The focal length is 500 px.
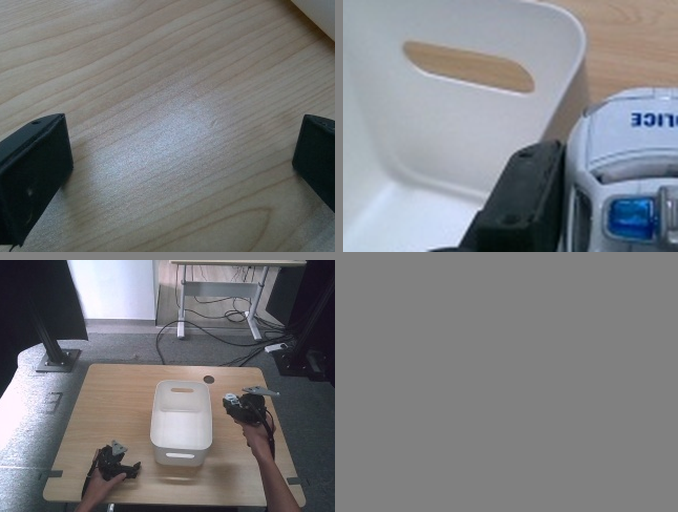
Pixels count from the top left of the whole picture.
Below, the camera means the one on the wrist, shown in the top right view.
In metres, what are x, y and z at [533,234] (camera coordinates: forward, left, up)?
(0.069, -0.003, -0.015)

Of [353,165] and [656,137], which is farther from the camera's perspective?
[353,165]

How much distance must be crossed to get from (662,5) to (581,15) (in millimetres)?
76

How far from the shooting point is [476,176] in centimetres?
34.5

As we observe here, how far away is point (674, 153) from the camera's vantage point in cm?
7.4

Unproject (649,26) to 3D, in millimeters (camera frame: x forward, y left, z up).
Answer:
(438, -124, 89)

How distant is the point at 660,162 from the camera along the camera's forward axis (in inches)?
2.89

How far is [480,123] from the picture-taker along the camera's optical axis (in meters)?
0.309

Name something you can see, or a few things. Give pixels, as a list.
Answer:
- grey-and-white plastic toy police car (667, 246)

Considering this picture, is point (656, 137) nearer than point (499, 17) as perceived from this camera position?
Yes

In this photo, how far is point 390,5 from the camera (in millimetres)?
280

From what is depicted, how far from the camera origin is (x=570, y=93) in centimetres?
19.0

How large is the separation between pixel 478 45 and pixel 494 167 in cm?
9.3

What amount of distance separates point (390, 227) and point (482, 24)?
0.529 ft

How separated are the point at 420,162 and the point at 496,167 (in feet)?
0.205

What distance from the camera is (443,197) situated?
0.353m

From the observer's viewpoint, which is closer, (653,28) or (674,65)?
(674,65)

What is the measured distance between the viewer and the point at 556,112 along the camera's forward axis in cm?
18.0
